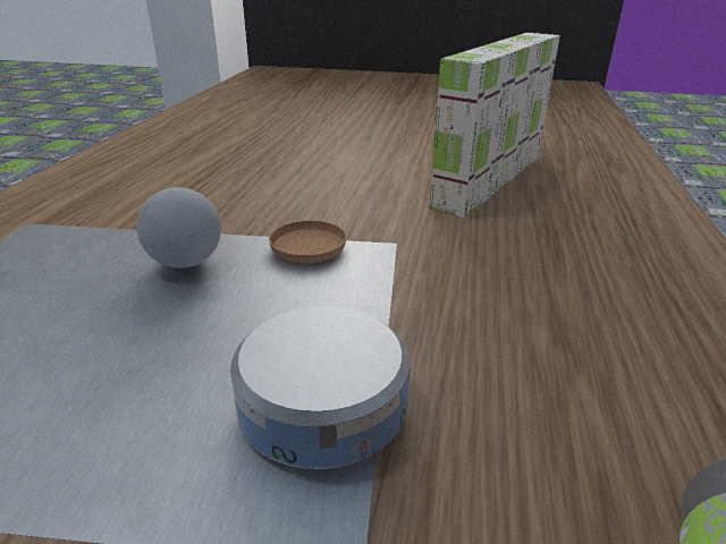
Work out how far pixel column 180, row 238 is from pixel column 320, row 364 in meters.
0.163 metres.
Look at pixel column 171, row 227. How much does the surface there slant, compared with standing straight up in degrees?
27 degrees.
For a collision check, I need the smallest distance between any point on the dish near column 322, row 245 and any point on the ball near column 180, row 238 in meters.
0.036 metres.
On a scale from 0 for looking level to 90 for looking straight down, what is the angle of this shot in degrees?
31 degrees.
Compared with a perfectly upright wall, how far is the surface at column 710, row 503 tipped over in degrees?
26 degrees.
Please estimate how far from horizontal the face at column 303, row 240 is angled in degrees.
0 degrees.
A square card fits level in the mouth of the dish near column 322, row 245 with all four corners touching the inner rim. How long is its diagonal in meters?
0.057 metres.
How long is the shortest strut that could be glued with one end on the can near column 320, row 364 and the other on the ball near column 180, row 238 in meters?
0.111 metres.
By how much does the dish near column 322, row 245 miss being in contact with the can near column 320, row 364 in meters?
0.100 metres.
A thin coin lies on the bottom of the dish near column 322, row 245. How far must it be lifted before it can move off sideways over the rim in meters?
0.007 metres.
